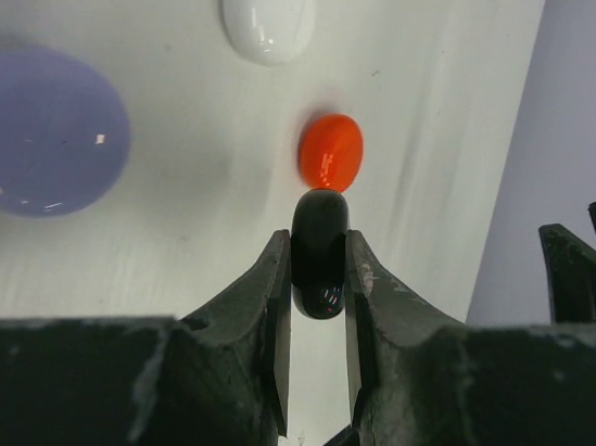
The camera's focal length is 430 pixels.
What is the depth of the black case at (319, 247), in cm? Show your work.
Actual span ~ 4.6 cm
Edge pixels: (319, 189), (319, 319)
Span in the image = 319 - 189 = 130 px
Distance from the camera = focal length * actual span / span in the image = 430 * 4.6 / 130 = 15.2 cm
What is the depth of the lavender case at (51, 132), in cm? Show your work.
Actual span ~ 4.8 cm
Edge pixels: (51, 49), (51, 215)
Span in the image = 215 - 49 = 166 px
Distance from the camera = focal length * actual span / span in the image = 430 * 4.8 / 166 = 12.4 cm
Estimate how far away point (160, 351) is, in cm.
3.3
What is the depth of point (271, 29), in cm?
17.8
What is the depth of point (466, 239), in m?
0.60
